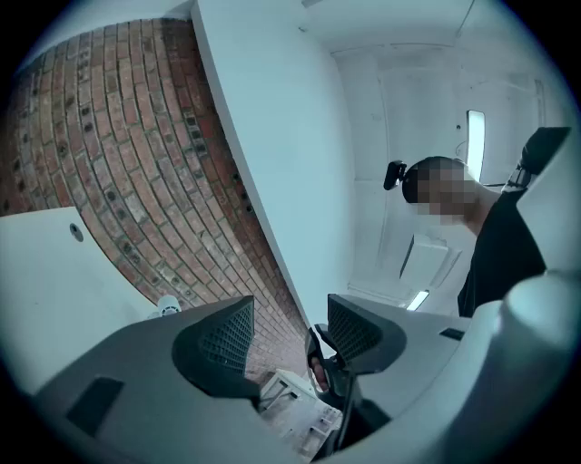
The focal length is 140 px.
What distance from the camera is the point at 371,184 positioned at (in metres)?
1.73

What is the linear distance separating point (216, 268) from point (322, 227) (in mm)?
902

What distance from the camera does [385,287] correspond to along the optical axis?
2.53 metres

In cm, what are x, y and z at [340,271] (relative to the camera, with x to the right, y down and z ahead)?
(81.8, 64.3, 204.3)

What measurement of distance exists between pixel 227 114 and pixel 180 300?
2.775 ft

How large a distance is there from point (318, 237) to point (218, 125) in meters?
1.04

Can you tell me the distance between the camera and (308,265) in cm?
111.3

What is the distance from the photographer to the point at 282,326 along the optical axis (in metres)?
1.25

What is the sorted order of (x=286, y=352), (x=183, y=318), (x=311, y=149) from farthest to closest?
(x=286, y=352), (x=311, y=149), (x=183, y=318)

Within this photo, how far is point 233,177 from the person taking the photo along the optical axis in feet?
2.12

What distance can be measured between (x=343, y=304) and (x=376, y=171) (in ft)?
6.88

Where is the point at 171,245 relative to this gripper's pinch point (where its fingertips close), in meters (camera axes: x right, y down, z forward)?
(-0.497, 0.006, 0.357)

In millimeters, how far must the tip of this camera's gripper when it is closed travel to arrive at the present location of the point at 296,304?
1365

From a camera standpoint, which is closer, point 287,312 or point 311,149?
point 311,149

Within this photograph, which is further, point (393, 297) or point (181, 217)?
point (393, 297)

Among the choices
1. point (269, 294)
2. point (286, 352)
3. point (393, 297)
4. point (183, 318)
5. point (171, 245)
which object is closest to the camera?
point (183, 318)

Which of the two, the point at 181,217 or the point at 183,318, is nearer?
the point at 183,318

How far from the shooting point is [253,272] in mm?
855

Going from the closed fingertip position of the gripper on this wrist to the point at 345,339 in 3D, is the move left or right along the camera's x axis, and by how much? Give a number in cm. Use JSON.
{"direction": "right", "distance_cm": 2.6}

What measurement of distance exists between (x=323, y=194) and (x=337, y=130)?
2.431 feet

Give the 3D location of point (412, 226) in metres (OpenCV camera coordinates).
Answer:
(1.832, -0.070, 1.635)

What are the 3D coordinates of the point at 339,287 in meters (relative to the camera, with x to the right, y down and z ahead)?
(0.864, 0.986, 2.195)

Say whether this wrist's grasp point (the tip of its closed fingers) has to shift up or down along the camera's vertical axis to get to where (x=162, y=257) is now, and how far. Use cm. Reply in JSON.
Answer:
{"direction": "down", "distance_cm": 5.8}

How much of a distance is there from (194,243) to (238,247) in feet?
0.79

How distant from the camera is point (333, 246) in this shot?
152.7 centimetres

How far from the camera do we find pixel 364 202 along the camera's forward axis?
1.94m

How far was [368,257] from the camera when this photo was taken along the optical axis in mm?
2455
